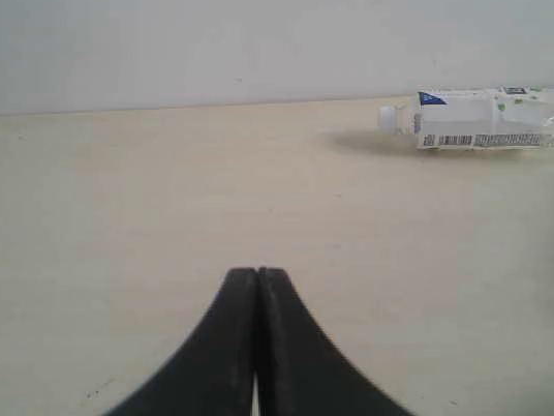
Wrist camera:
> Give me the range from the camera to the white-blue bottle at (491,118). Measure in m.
approx. 0.511 m
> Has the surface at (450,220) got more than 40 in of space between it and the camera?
no
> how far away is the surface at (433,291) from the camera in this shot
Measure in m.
approx. 0.385 m
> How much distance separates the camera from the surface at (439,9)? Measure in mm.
approx. 620 mm
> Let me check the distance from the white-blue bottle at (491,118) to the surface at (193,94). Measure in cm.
approx. 37.1 cm
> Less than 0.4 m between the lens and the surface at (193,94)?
no
